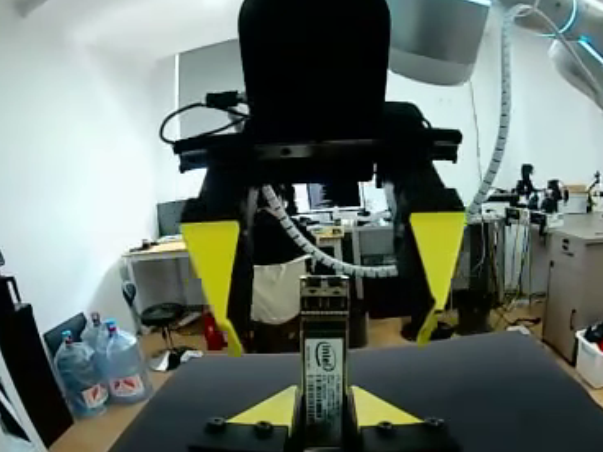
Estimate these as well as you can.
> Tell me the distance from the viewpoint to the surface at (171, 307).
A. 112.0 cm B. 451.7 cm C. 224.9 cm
C
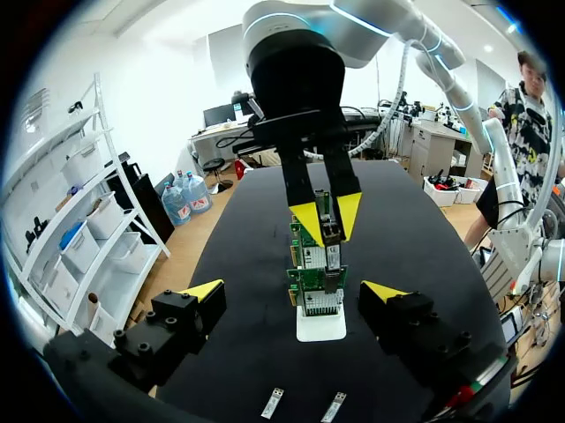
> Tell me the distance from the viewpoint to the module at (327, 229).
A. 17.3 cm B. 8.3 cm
A
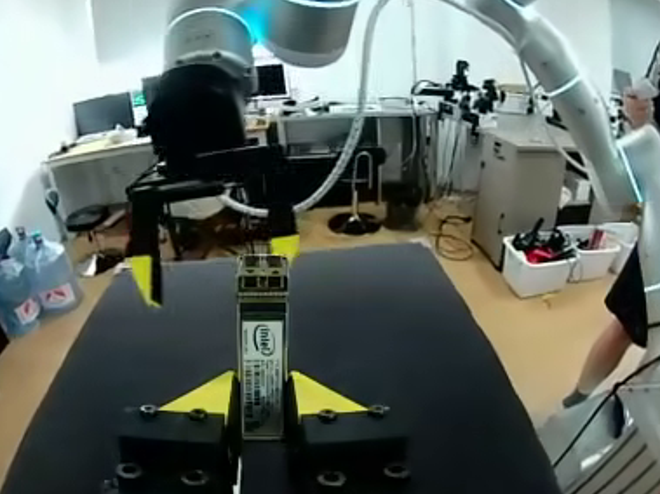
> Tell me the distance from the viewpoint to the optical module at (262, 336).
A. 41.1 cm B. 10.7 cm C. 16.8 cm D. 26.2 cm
B
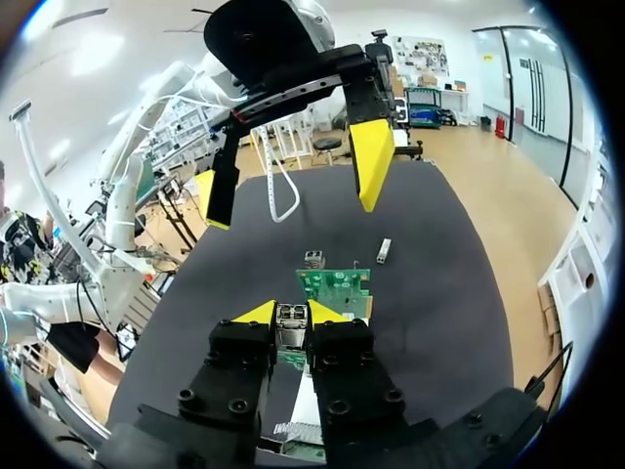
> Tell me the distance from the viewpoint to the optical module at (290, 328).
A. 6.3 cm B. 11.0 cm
B
